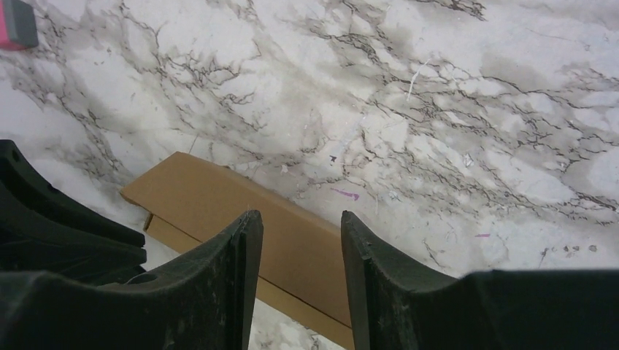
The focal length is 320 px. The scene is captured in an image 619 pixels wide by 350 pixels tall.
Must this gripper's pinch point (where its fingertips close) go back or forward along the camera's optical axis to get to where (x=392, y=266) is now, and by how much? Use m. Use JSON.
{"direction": "back", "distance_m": 0.068}

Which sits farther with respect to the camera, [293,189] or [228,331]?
[293,189]

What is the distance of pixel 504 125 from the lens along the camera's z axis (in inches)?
10.27

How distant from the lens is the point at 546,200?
0.849 ft

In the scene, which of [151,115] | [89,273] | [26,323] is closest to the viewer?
[26,323]

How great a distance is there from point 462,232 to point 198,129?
262 millimetres

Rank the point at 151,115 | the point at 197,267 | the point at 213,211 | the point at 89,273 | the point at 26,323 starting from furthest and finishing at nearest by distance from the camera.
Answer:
the point at 151,115 > the point at 89,273 > the point at 213,211 > the point at 197,267 > the point at 26,323

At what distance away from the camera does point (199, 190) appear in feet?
0.67

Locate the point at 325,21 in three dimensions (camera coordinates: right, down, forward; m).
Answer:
(0.012, -0.138, 0.281)

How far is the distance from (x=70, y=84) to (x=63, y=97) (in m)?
0.02

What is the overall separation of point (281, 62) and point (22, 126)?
302mm

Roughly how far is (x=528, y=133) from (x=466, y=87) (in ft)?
0.21

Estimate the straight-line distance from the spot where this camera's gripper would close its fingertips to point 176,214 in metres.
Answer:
0.09

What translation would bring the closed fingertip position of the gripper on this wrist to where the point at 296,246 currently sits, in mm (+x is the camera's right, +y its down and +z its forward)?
(-4, 23, 45)

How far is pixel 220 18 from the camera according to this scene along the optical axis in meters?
0.30

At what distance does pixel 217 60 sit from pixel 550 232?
331mm

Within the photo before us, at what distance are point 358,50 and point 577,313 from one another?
27.7 cm

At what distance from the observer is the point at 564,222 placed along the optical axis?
25.7 centimetres

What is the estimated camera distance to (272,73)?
29.2 cm

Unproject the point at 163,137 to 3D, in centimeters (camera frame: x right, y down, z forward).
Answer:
(-14.8, -4.0, 31.6)

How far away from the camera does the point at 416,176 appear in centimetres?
27.6

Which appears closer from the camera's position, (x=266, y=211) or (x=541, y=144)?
(x=266, y=211)

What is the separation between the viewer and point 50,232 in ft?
0.64

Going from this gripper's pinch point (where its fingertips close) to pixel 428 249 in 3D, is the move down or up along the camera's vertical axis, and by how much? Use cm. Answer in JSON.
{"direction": "down", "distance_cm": 4.5}

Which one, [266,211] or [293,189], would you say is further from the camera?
[293,189]

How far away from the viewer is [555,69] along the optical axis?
251 mm

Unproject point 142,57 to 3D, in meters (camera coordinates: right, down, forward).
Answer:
(-0.169, -0.119, 0.315)
